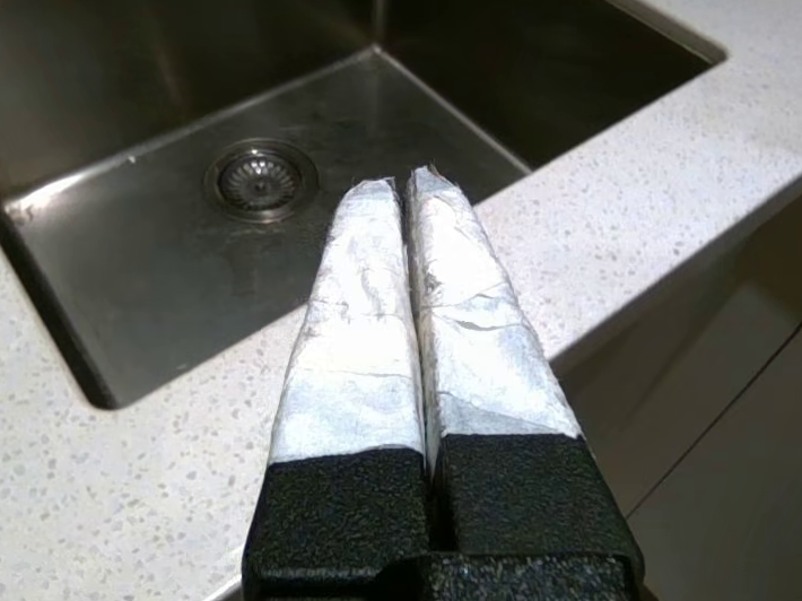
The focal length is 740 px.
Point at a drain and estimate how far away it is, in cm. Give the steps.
Pixel: (260, 183)
Edges: (205, 181), (316, 181)
Size in the image = 316 − 205 = 111 px
True size ≈ 11.3 cm
Distance = focal length × true size / size in the image = 740 × 11.3 / 111 = 75.3 cm
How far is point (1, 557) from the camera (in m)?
0.30
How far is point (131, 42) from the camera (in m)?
0.68
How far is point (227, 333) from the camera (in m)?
0.63
